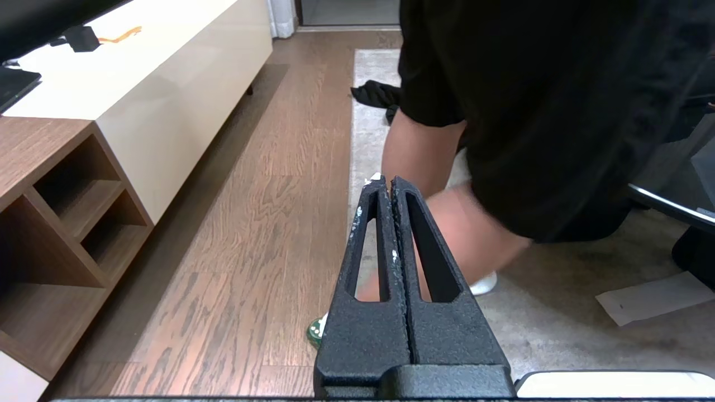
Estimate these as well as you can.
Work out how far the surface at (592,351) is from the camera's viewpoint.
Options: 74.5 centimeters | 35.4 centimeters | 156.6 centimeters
74.5 centimeters
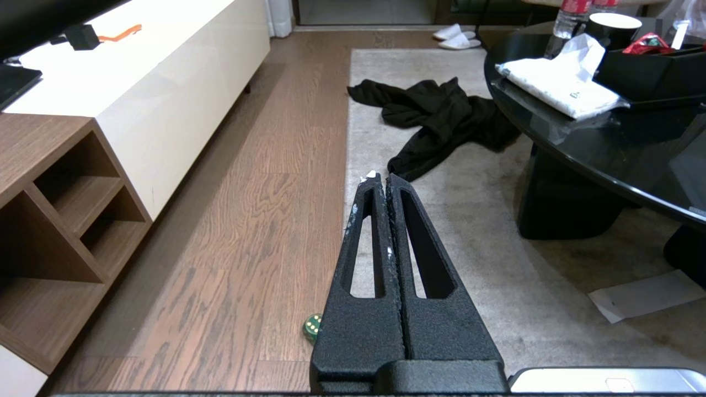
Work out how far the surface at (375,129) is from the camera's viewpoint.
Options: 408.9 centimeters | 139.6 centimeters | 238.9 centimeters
139.6 centimeters
